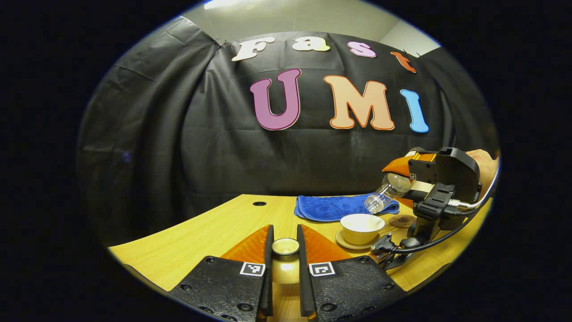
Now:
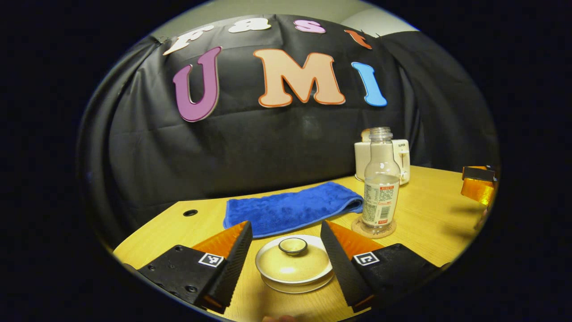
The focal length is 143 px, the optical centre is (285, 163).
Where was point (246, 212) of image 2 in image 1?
[315, 205]
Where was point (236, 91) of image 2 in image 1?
[311, 110]
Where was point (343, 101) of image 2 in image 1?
[393, 127]
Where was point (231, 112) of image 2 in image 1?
[306, 128]
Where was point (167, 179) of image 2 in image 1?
[237, 173]
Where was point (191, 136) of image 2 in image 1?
[266, 141]
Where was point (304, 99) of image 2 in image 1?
[363, 124]
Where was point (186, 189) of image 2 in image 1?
[253, 185]
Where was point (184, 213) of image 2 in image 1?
[253, 203]
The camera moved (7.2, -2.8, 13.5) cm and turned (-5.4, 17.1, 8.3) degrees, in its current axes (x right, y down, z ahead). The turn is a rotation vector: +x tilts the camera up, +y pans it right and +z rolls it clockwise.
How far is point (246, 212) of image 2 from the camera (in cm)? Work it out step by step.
Match in image 1: (315, 205)
Lens distortion: too large to triangulate
Depth ~ 30.3 cm
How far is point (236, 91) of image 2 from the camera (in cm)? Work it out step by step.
Match in image 1: (311, 110)
Lens distortion: too large to triangulate
Depth ~ 42.9 cm
